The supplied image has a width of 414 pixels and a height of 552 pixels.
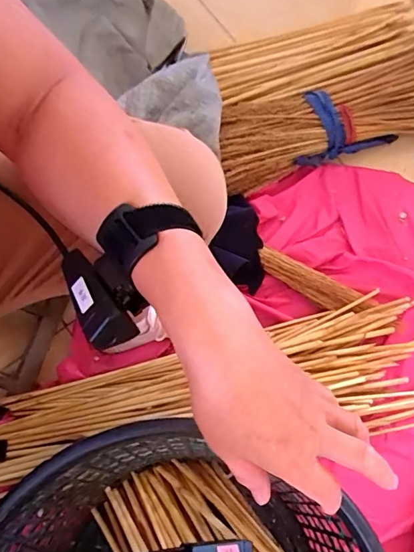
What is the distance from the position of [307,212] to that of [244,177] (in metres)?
0.14

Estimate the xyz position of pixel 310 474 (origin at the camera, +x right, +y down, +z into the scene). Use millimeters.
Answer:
(65, 124, 251)

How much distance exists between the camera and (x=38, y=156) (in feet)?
1.05

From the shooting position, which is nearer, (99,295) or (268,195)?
(99,295)

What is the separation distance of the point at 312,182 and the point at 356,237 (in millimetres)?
136

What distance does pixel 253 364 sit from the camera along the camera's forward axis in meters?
0.25

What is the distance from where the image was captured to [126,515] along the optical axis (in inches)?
24.05

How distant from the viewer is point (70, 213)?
31.9 cm

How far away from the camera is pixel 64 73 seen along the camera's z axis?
324 millimetres

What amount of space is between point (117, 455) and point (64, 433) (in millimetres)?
177

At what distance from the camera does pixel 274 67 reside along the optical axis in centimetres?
96.6

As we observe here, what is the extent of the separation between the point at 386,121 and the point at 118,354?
649 mm

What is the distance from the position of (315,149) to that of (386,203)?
16.6 cm

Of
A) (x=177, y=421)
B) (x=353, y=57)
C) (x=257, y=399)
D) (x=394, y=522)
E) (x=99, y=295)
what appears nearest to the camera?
(x=257, y=399)

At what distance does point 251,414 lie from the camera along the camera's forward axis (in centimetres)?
24.3

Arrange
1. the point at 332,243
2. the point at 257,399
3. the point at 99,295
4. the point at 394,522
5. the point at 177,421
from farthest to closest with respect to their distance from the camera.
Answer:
the point at 332,243 → the point at 394,522 → the point at 177,421 → the point at 99,295 → the point at 257,399

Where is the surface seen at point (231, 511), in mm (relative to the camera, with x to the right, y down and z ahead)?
(35, 330, 568)

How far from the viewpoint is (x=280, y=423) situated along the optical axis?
24.7 cm

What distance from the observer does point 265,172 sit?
2.743 ft

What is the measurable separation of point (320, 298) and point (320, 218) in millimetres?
174

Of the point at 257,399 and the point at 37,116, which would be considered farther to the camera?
the point at 37,116

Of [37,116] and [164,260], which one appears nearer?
[164,260]

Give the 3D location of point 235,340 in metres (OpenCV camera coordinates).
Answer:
(0.017, 0.038, 0.246)
